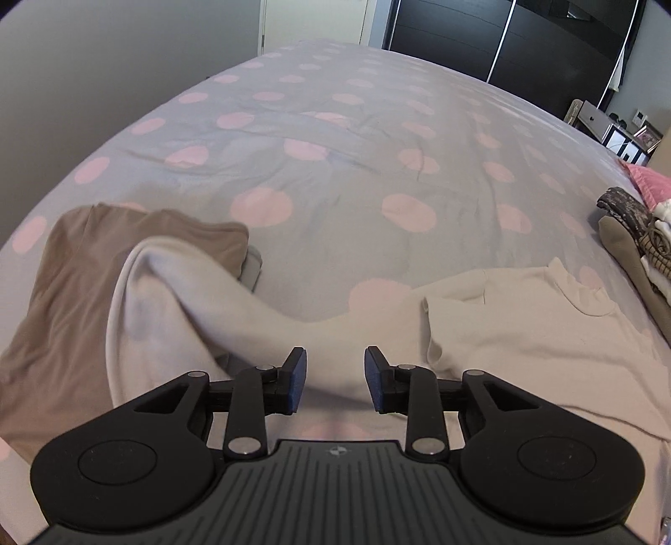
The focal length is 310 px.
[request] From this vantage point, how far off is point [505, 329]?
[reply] 30.1 centimetres
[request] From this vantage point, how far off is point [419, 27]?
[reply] 168.9 centimetres
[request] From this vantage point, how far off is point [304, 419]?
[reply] 22.6 centimetres
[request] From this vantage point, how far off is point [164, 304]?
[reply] 14.6 centimetres
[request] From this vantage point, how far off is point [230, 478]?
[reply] 4.9 centimetres
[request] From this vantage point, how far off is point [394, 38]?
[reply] 181.2 centimetres
